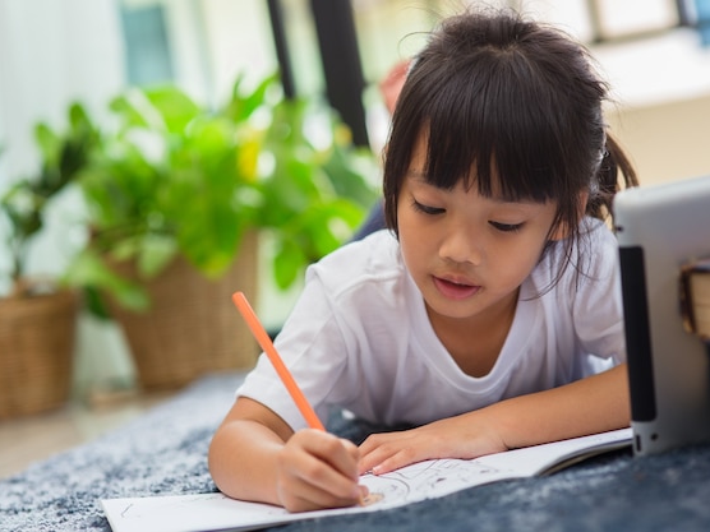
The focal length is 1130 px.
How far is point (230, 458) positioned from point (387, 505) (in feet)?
0.62

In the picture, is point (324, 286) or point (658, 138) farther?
point (658, 138)

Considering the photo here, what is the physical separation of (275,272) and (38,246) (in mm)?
673

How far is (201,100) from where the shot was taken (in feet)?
9.45

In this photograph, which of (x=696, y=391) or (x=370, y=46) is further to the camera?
(x=370, y=46)

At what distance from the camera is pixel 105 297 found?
252 cm

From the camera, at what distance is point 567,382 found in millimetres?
1116

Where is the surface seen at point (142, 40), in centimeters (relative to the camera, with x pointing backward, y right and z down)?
(-291, -54, -58)

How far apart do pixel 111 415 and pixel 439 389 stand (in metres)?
1.27

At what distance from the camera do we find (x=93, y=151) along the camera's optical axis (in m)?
2.47

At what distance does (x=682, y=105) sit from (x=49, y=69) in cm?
146

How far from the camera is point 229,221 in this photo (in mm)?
2347

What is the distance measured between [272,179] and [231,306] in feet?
1.01

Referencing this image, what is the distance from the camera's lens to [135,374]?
2587 millimetres

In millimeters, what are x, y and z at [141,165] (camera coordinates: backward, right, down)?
(-2472, -465, -220)

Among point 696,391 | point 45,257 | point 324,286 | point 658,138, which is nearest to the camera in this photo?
point 696,391

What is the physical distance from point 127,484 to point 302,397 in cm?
39

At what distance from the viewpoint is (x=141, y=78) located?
292 cm

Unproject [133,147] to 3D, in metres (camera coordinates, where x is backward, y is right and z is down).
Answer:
(-2.49, -0.48, -0.26)

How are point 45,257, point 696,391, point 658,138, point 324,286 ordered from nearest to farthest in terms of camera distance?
point 696,391 → point 324,286 → point 658,138 → point 45,257

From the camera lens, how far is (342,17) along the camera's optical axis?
282 cm

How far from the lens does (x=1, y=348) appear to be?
242 cm

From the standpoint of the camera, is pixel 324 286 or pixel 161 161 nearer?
pixel 324 286
